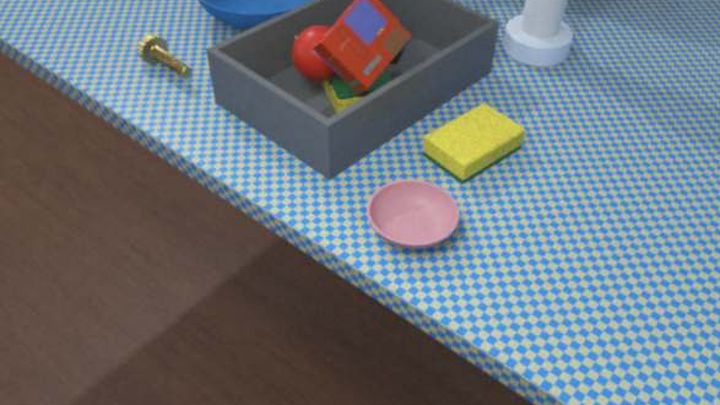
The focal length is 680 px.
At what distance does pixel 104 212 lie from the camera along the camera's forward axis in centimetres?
161.5

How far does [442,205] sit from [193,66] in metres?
0.403

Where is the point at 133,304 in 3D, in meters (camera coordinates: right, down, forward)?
(-0.467, 0.212, 1.425)

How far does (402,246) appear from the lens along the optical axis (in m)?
0.657

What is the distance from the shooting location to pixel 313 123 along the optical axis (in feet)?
2.350

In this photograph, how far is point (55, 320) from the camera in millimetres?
1395

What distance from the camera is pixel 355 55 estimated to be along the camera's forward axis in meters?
0.759

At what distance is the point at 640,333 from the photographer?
2.001ft

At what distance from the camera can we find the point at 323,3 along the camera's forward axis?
34.98 inches

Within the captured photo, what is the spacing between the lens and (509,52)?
36.58 inches

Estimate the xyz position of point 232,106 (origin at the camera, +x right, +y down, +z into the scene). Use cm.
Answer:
(-15.1, -11.4, 82.3)

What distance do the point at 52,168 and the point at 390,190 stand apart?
4.204 ft

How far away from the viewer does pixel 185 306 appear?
4.672 ft

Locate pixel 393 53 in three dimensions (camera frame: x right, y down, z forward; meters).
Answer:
(0.038, -0.169, 0.776)

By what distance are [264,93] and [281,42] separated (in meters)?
0.139
